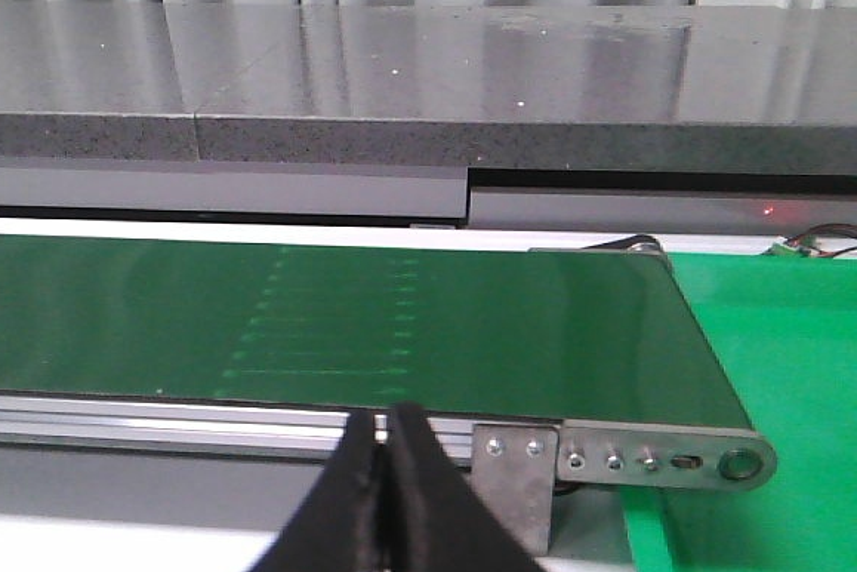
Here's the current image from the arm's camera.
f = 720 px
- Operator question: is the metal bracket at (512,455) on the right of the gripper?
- Yes.
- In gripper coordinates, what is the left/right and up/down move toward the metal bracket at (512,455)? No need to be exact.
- Right: 5 centimetres, down: 10 centimetres.
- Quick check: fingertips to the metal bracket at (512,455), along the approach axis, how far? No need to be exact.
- Around 15 centimetres.
